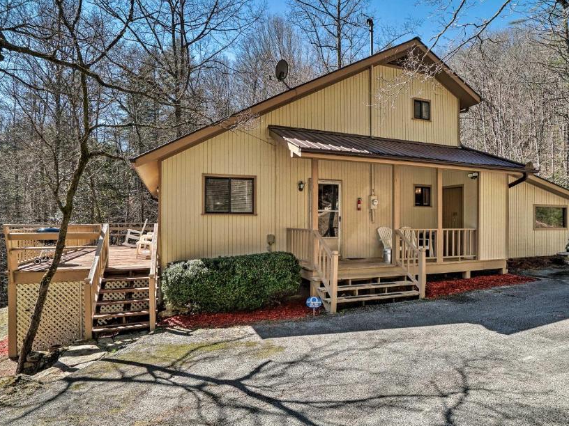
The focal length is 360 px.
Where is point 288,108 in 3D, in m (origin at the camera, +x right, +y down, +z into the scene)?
(0.12, -2.74, 9.42)

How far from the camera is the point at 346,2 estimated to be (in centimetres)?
1761

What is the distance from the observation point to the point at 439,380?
4.15 metres

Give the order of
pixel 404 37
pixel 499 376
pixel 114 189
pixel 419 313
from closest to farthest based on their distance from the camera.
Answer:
pixel 499 376
pixel 419 313
pixel 404 37
pixel 114 189

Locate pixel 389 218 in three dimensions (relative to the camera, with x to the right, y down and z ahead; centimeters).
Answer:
(311, 18, 1041)

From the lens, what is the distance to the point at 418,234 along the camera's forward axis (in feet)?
30.8

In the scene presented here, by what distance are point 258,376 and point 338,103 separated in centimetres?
773

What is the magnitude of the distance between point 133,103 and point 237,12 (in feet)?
20.3

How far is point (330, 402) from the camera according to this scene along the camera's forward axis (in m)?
3.76

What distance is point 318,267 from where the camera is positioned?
311 inches

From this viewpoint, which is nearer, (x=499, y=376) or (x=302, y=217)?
(x=499, y=376)

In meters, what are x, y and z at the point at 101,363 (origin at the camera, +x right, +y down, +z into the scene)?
(-2.69, 2.23, 5.38)

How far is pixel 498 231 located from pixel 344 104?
5.90m

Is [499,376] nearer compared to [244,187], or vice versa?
[499,376]

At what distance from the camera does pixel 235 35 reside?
16.3 m

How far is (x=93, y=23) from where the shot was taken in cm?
860

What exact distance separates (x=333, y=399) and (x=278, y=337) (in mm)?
2369

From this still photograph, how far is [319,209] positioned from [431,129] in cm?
469

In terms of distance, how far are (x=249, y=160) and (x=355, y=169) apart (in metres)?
3.12

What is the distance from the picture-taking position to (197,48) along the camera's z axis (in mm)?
17781

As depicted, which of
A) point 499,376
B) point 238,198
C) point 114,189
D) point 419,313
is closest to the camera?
point 499,376

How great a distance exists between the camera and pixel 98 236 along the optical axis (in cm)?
925

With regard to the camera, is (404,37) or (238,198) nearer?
(238,198)
